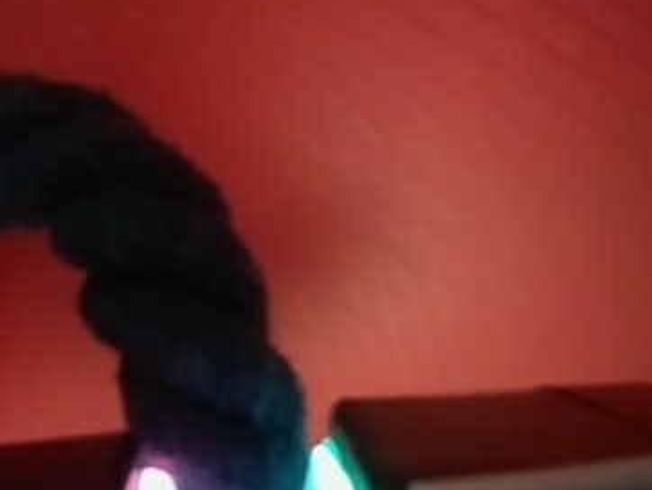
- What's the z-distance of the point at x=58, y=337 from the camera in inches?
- approximately 4.9 inches
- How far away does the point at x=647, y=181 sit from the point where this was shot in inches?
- approximately 5.3 inches
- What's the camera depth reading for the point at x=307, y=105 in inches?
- approximately 4.9 inches
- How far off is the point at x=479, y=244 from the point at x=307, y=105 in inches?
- approximately 1.9 inches
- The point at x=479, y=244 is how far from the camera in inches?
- approximately 5.3 inches
